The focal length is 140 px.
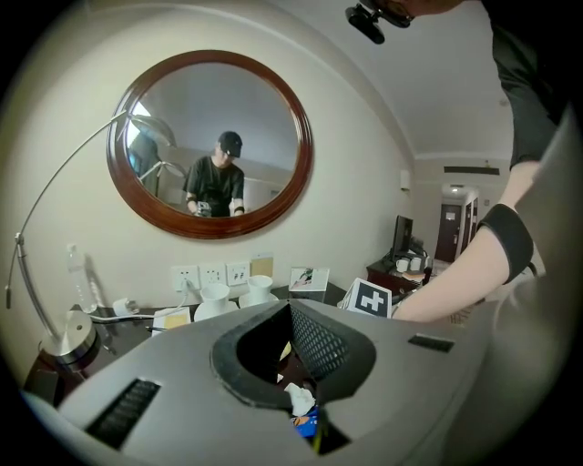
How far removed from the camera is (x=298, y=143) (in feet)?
1.874

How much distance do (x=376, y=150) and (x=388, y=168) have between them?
365 mm

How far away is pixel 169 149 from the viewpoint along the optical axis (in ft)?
1.009

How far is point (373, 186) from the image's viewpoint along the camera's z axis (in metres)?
1.052

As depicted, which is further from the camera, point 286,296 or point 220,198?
point 286,296

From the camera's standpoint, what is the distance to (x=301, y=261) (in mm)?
664

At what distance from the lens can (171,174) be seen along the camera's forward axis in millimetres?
325

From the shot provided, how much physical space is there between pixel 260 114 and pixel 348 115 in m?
0.737

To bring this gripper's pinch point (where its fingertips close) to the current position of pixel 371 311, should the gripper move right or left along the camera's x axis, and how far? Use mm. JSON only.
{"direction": "right", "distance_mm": 105}

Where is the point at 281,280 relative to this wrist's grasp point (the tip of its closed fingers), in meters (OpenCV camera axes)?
(-0.040, 0.188, 0.497)

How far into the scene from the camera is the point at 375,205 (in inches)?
43.20

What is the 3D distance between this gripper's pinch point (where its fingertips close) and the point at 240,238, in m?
0.418

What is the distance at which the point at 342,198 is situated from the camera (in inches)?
31.50

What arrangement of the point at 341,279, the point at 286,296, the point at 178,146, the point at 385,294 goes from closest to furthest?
the point at 385,294, the point at 178,146, the point at 286,296, the point at 341,279

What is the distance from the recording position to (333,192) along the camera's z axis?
745 mm

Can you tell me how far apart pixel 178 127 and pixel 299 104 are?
55.0cm

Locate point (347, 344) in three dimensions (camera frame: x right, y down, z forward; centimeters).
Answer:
(2.5, 4.8, 4.4)

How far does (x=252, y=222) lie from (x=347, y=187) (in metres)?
0.654

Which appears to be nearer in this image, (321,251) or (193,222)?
(193,222)

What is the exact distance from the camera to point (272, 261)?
0.573 meters

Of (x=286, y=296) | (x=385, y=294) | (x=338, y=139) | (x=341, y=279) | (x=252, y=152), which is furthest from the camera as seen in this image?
(x=341, y=279)

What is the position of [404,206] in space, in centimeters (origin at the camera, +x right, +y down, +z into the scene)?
(185.9, -35.5, 181.0)

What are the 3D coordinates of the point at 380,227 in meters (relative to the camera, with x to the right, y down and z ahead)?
(0.909, -0.011, 1.207)

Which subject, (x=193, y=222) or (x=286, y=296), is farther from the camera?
(x=286, y=296)

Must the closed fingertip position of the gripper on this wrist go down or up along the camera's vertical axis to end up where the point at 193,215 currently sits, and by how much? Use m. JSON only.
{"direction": "up", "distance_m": 0.094}

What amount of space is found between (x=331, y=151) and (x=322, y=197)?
28.0 centimetres

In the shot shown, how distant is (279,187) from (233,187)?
0.593ft
